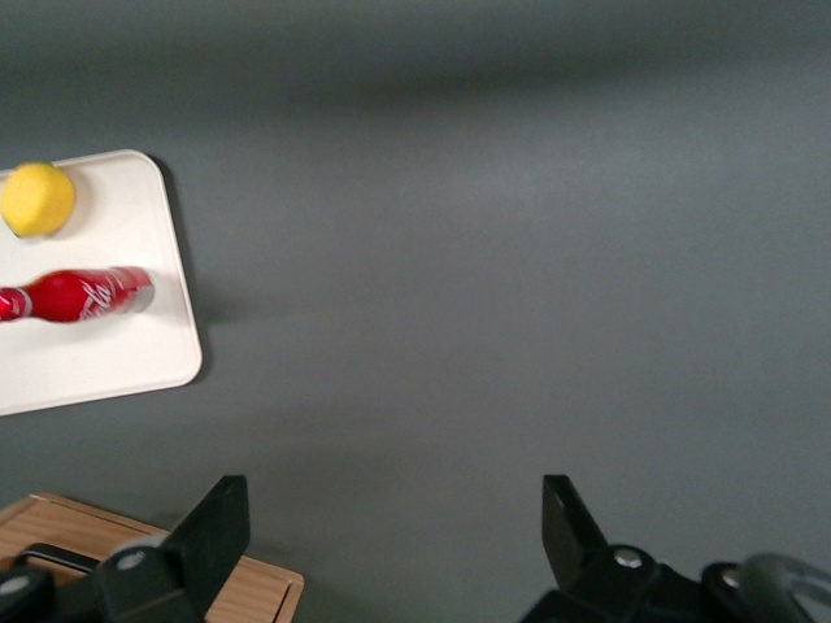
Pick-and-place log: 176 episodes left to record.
If we only count the gripper's forward direction, how far is the bottle at pixel [81, 296] from the fingertips? Reply in plain English.
The remaining forward travel before the fingers are even with the bottle at pixel [81, 296] is 27.9 cm.
Whether the bottle at pixel [81, 296] is to the gripper's right. (yes/no)
No
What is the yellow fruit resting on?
The yellow fruit is resting on a white tray.
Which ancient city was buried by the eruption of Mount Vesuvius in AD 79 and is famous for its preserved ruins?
Pompeii was buried by that eruption, as was nearby Herculaneum.
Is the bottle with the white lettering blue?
No, the bottle with the white lettering is red.
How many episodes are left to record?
There are 176 episodes left to record.
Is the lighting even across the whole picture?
No, the top of the picture is darker, with a shadowy band across it.
